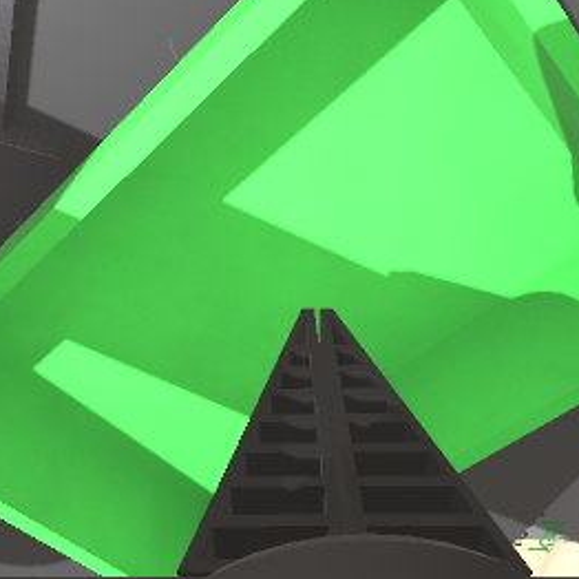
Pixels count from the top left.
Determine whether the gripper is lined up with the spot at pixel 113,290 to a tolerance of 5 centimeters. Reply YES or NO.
NO
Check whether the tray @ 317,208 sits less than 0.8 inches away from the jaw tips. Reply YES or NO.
NO
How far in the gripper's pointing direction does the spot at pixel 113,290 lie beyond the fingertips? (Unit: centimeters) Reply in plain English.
The forward offset of the spot at pixel 113,290 from the gripper's fingertips along the tool axis is 4.4 centimeters.
